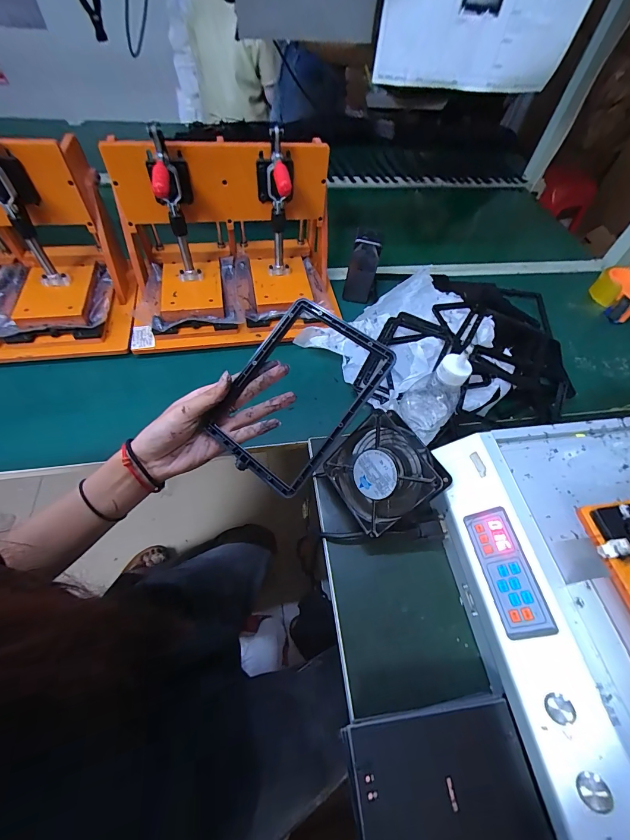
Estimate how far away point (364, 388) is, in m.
0.323
